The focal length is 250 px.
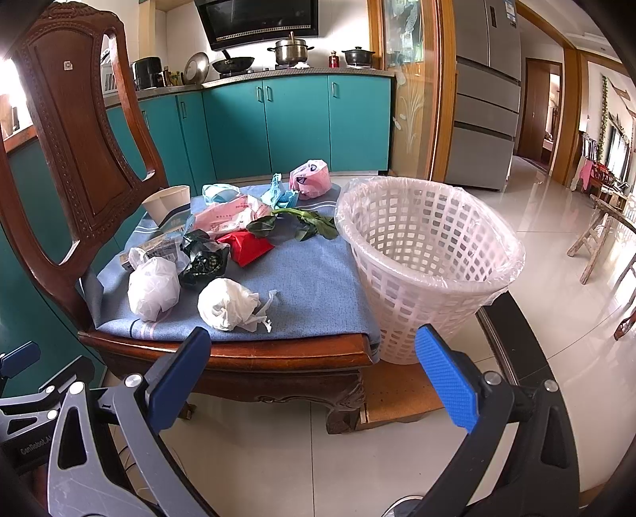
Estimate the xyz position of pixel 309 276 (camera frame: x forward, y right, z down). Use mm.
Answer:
(303, -7, 22)

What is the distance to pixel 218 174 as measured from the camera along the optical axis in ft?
5.524

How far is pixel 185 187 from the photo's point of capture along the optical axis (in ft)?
1.238

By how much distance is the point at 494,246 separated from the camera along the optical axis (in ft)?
1.069

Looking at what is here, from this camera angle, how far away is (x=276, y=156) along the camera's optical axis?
1636mm

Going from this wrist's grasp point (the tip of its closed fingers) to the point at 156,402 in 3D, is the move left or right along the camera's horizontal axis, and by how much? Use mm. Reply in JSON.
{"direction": "left", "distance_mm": 51}

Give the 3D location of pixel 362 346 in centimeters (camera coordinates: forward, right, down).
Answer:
(22.8, 4.6, 8.7)

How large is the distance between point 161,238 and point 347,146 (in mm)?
1556

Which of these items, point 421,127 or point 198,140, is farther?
point 198,140

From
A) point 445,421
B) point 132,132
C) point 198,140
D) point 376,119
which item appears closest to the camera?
point 132,132

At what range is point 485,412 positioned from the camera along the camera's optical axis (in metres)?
0.048

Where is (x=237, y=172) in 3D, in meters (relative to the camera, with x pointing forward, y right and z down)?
(1.688, -0.583, -0.642)

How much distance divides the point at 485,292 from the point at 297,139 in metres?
1.632

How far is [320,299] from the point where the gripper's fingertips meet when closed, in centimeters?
14.3

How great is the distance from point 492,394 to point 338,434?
0.579 meters

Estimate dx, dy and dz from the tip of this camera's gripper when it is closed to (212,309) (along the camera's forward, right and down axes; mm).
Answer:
(71, -91, 8)

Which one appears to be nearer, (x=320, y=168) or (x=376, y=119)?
(x=320, y=168)

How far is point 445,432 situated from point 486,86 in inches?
78.35

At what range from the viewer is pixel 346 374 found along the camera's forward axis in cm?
25.3

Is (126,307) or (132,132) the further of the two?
(132,132)

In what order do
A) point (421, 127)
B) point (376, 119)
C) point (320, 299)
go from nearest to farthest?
point (320, 299) → point (421, 127) → point (376, 119)

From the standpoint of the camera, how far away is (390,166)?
1689mm

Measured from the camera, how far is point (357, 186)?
1.260 ft

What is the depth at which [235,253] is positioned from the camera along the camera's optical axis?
0.312 metres

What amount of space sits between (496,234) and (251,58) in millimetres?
1939

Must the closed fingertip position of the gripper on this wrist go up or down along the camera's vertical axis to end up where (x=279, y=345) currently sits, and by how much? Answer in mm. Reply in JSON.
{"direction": "down", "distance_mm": 51}

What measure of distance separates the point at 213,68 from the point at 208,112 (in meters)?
0.439
